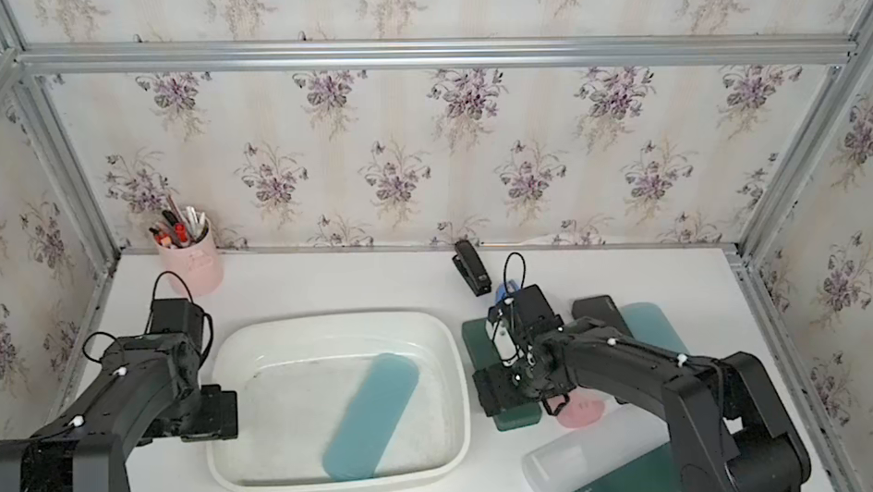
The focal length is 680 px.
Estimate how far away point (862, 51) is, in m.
0.958
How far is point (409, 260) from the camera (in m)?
1.227
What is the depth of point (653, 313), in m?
1.132
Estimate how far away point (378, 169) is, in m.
1.157
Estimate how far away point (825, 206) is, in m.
1.076
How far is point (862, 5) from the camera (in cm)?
93.5
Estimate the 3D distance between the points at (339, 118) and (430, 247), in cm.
30.7
